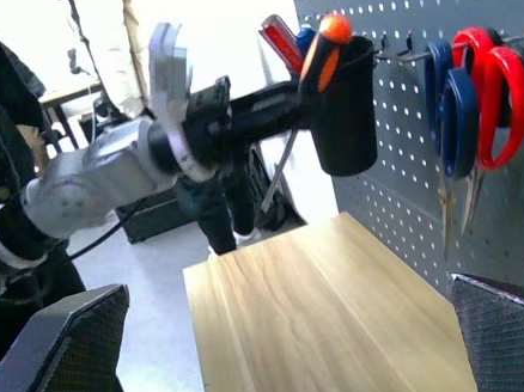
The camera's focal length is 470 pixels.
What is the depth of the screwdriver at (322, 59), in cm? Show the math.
True size ≈ 6.4 cm
Endpoints: (307, 94), (343, 16)
Size in pixels = sqrt((343 - 307)^2 + (94 - 16)^2) = 86 px
Distance from the camera = focal length * true size / size in pixels = 470 * 6.4 / 86 = 35.0 cm
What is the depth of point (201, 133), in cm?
36.0
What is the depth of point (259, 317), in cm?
60.1
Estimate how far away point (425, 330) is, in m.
0.492
